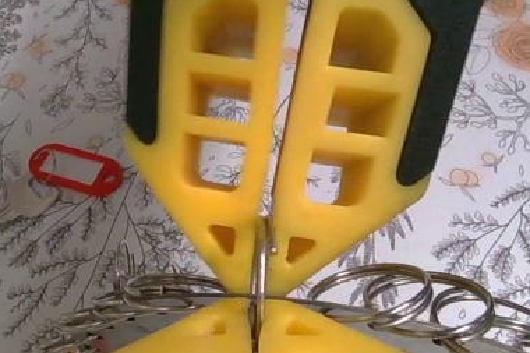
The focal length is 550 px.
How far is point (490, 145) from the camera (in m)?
0.277
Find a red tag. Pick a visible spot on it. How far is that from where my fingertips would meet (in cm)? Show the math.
Where the fingertips would meet: at (255, 326), depth ≈ 9.4 cm
Red tag: at (108, 179), depth ≈ 27.3 cm
Forward = object depth - fingertip depth = 27.3 - 9.4 = 17.9 cm
Right of the fingertips ≈ -7.1 cm
Down from the fingertips ≈ -0.8 cm
Total distance = √(forward² + right² + down²) = √(17.9² + (-7.1)² + (-0.8)²) = 19.3 cm
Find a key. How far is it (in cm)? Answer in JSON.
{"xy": [24, 204], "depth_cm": 26.6}
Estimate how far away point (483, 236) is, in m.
0.248
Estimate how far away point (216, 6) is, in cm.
8.9
